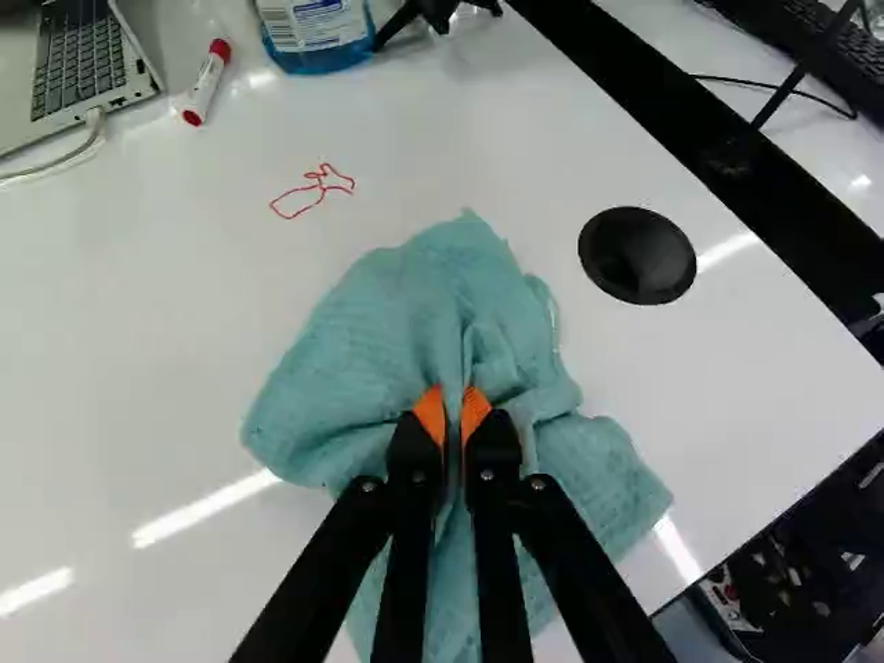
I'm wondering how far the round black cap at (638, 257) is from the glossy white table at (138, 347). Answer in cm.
37.0 cm
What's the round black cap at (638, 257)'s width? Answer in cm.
9.0 cm
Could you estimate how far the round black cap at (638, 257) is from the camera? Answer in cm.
25.2 cm
